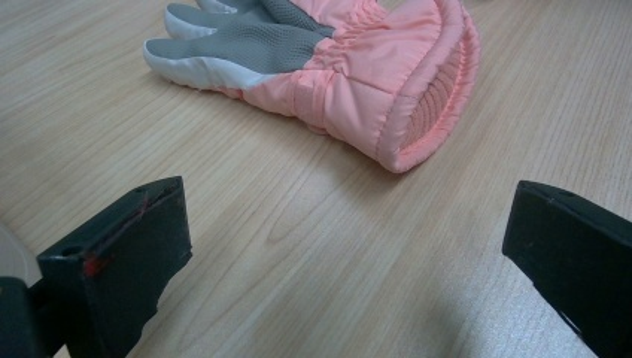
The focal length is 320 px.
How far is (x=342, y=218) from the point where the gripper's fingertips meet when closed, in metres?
0.03

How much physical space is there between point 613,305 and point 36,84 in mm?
322

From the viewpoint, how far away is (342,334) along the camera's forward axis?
0.11m

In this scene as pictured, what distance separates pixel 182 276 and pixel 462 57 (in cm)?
16.1

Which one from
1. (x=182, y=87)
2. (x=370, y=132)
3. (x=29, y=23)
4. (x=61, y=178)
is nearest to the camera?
(x=370, y=132)

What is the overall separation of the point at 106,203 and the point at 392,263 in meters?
0.14

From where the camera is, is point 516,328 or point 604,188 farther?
point 604,188

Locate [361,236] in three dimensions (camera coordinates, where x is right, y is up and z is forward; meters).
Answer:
(0.019, -0.024, 0.134)

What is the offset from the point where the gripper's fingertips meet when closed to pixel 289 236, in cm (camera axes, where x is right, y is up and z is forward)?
(-2.1, -1.7, 2.4)

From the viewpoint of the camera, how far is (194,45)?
7.59 inches

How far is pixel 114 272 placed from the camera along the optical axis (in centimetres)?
6.3

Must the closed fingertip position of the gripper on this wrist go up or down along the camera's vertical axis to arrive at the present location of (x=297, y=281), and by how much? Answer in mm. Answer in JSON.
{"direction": "down", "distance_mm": 32}

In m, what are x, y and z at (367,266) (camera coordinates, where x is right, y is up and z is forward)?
(0.020, -0.034, 0.126)

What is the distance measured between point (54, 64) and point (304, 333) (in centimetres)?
27.4

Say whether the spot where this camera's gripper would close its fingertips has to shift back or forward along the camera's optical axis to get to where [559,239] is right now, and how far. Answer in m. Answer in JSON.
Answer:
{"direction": "back", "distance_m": 0.041}

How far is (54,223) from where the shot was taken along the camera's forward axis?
154 millimetres

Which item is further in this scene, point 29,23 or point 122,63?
point 29,23

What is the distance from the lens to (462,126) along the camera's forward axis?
165 mm

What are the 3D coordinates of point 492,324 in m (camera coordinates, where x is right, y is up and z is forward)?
(0.060, -0.049, 0.110)

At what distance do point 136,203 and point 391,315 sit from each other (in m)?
0.09

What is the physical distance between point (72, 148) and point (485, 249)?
0.721 ft

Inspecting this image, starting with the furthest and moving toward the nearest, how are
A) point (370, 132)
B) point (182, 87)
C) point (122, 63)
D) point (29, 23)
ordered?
point (29, 23) → point (122, 63) → point (182, 87) → point (370, 132)

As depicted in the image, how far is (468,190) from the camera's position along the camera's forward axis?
0.14 meters

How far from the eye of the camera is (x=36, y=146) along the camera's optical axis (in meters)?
0.19

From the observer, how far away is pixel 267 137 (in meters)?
0.17

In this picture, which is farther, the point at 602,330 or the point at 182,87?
the point at 182,87

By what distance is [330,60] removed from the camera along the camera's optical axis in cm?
15.2
